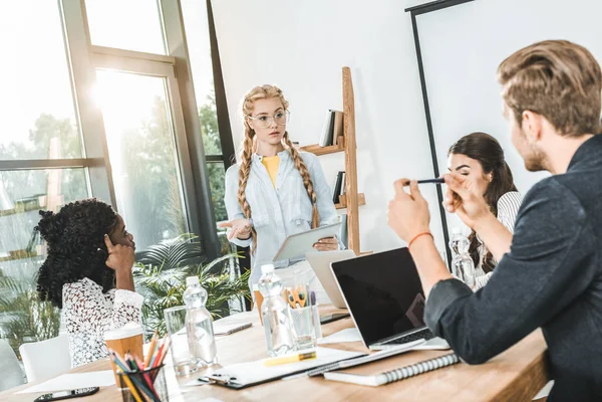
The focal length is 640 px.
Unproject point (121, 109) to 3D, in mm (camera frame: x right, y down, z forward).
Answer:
(-1220, -626, 4383)

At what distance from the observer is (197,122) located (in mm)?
4812

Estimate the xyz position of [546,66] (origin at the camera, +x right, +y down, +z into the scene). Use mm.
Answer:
(453, -247, 1188)

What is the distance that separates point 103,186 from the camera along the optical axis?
407 cm

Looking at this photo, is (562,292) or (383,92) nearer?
(562,292)

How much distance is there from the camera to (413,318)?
1.69 meters

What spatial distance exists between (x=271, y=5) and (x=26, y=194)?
7.41 feet

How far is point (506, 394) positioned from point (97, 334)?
1484mm

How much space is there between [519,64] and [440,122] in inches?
116

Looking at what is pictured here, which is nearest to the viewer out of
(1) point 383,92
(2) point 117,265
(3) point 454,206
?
(3) point 454,206

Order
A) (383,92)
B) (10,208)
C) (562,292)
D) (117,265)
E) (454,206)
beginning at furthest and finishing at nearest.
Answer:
1. (383,92)
2. (10,208)
3. (117,265)
4. (454,206)
5. (562,292)

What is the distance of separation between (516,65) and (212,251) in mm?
3779

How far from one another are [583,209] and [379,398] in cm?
49

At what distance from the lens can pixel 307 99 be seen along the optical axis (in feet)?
15.2

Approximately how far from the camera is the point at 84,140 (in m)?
4.11

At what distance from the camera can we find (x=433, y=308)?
3.97ft

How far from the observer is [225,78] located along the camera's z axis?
199 inches

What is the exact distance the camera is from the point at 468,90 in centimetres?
404

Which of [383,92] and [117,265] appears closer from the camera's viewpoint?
[117,265]

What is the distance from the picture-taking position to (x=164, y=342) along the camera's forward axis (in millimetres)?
1270

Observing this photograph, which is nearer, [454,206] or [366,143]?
[454,206]

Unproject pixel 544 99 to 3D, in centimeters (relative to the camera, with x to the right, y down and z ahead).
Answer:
(45, -19, 119)

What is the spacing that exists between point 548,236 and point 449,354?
17.4 inches
